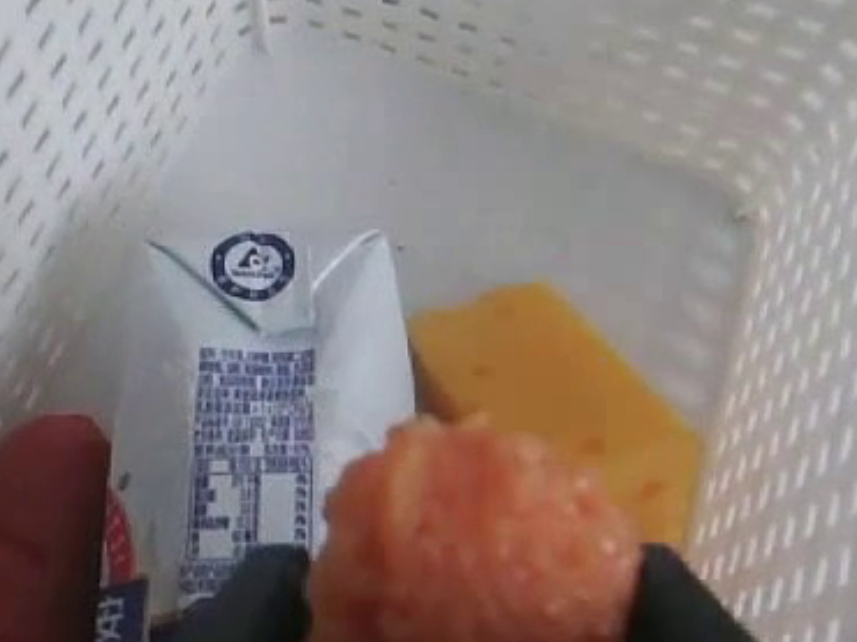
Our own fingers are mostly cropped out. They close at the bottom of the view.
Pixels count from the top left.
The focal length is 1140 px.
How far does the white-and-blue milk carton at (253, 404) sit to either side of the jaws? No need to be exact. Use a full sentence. Laterally, the white-and-blue milk carton at (253, 404) lies away from the gripper tips by 3 cm to the left.
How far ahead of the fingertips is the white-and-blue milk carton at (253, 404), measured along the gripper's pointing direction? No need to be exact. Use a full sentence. The axial distance from the jaws to the white-and-blue milk carton at (253, 404) is 6 cm.
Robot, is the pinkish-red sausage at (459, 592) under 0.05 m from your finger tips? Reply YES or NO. YES.
